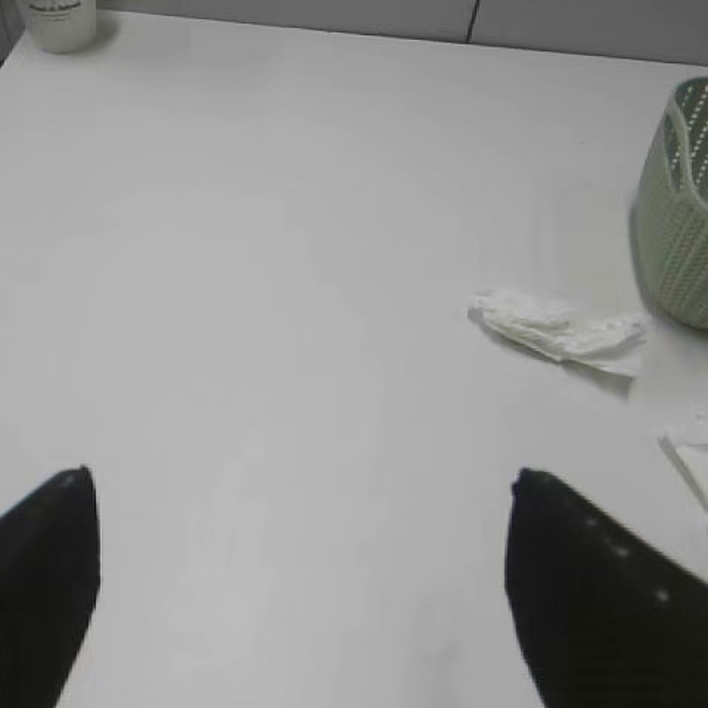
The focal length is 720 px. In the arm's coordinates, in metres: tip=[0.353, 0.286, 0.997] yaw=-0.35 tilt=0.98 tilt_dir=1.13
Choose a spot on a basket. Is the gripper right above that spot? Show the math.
Basket: at (695, 207)
Where the gripper would land: below the image
Gap right in the image ≈ 0.231 m
Gap up in the image ≈ 0.239 m
Image right, in the arm's axes = (cos(yaw), sin(yaw)) = (cos(-0.35), sin(-0.35)) = (0.939, -0.343)
Image up, in the arm's axes = (-sin(yaw), cos(yaw)) = (0.343, 0.939)
Move = gap right · image right + gap up · image up = 0.231 · (0.939, -0.343) + 0.239 · (0.343, 0.939) = (0.299, 0.145) m
New position = tip + move = (0.353, 0.286) + (0.299, 0.145) = (0.652, 0.431) m
Length of the move = √(0.299² + 0.145²) = 0.332 m
Lined up (within 0.02 m)? 0.332 ≥ 0.02, so no
